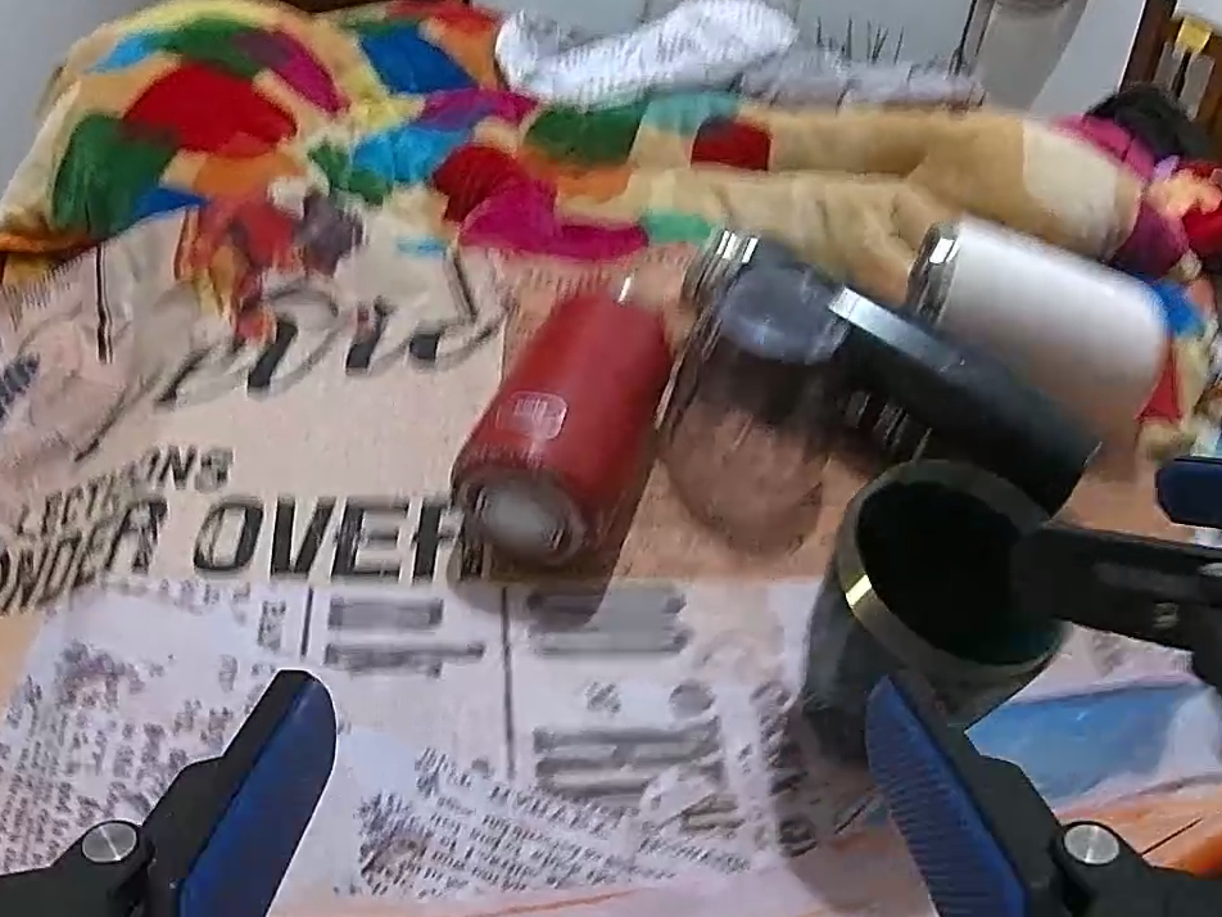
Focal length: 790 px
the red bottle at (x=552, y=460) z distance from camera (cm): 26.2
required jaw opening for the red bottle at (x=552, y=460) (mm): 63
